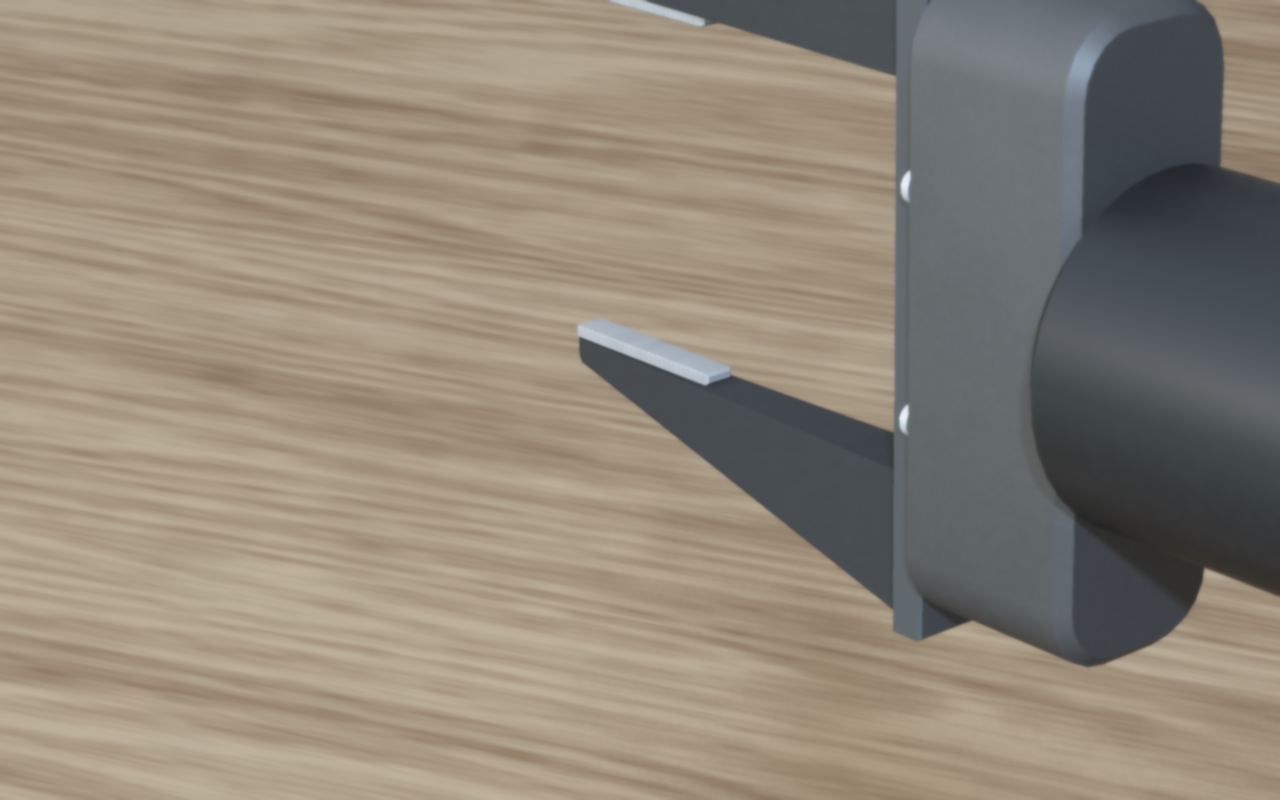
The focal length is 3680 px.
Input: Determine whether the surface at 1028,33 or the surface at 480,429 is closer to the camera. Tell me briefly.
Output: Going with the surface at 1028,33.
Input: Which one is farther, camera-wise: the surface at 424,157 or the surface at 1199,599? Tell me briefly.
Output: the surface at 424,157
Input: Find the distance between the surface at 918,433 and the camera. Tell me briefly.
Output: Depth: 50.8 centimetres.
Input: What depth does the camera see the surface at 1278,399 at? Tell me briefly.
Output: 44.3 centimetres, roughly.
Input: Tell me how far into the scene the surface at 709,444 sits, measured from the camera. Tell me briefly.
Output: Depth: 56.4 centimetres.
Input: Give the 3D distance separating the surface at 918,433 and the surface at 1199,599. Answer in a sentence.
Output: It comes to 126.8 centimetres.
